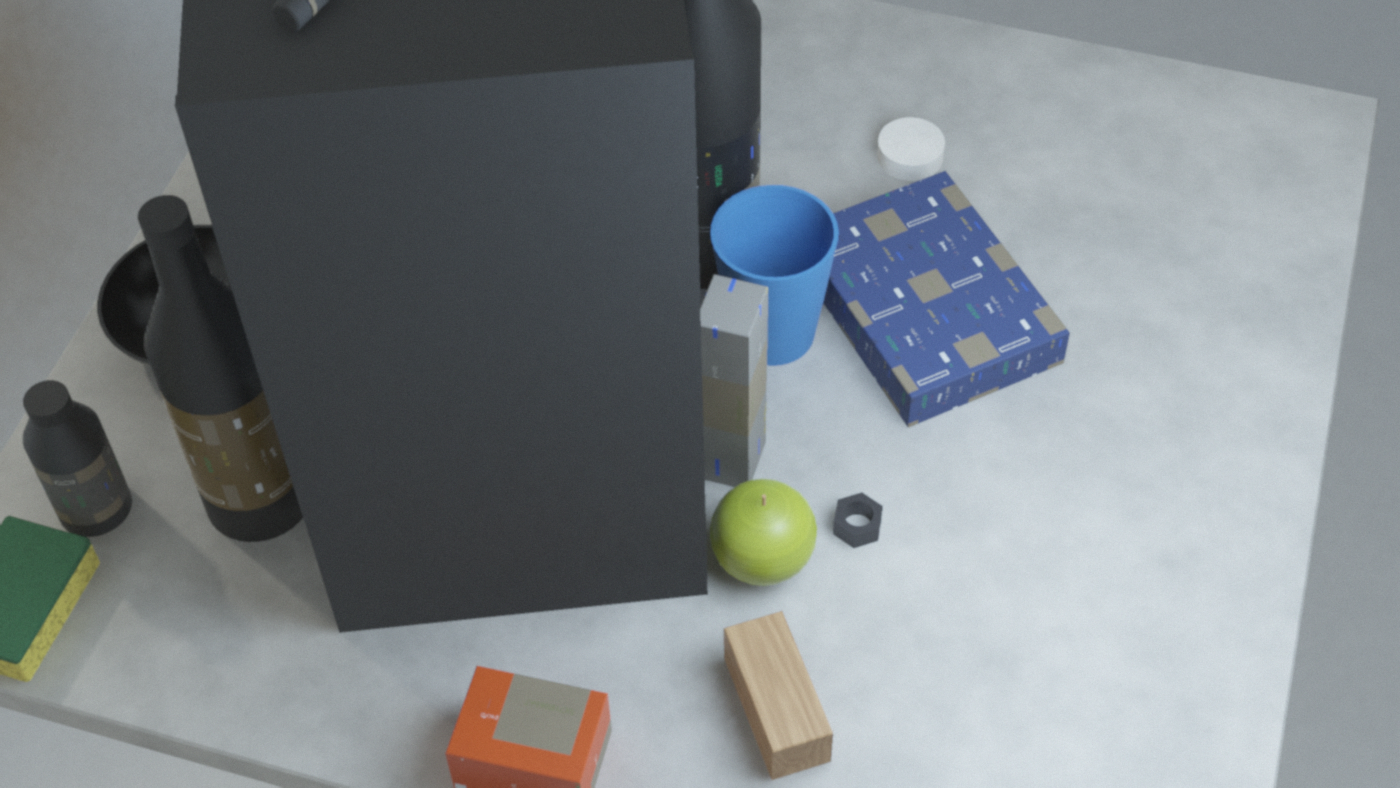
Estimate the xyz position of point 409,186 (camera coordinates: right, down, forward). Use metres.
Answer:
(-0.149, -0.106, 1.043)

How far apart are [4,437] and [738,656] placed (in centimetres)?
145.1

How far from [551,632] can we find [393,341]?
1.028ft

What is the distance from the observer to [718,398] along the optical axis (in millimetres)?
1368

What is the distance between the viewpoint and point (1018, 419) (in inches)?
58.24

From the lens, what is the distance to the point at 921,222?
1545 mm

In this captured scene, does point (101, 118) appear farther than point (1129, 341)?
Yes

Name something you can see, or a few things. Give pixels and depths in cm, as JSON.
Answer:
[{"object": "block", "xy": [777, 695], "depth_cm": 130.2}, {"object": "box", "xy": [528, 733], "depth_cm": 127.5}]

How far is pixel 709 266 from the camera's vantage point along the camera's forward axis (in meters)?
1.538

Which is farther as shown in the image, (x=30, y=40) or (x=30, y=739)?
(x=30, y=40)

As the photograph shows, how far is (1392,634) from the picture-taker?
7.473 ft

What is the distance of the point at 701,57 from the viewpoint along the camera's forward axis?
4.493ft

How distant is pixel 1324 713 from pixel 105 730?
4.544 feet

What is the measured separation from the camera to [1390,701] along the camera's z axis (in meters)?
2.228

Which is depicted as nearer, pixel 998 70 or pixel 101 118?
pixel 998 70

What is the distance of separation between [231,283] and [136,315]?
480 millimetres

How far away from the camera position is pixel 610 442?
1241 millimetres

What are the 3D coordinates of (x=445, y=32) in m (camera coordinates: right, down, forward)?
(-0.126, -0.179, 1.009)
